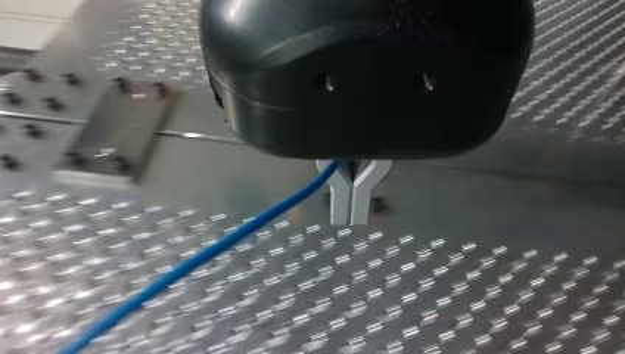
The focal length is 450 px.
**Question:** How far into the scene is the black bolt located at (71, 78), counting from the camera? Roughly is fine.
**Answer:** 0.35 m

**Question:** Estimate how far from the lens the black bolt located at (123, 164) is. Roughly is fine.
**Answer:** 0.29 m

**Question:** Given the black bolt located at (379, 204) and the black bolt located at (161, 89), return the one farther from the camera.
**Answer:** The black bolt located at (161, 89)

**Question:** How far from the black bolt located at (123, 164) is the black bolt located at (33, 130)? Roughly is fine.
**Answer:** 0.07 m

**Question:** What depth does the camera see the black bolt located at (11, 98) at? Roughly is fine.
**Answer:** 0.32 m

